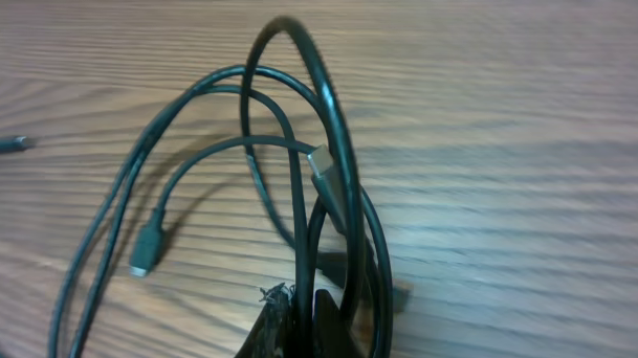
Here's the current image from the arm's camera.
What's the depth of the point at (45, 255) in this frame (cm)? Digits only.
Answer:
19.5
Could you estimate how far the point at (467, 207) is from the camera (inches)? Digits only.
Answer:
6.4
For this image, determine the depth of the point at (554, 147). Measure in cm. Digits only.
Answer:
16.5
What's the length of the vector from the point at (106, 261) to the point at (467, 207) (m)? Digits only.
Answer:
0.192
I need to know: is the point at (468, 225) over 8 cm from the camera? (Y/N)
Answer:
Y.
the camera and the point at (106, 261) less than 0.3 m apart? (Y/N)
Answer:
Y.
